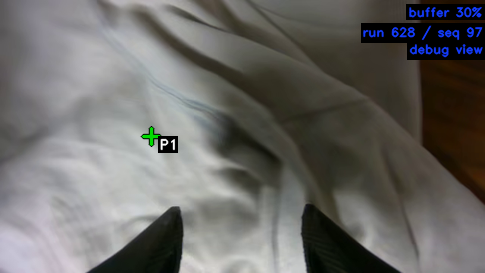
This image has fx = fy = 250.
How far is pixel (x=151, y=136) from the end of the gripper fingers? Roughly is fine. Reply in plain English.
About 7cm.

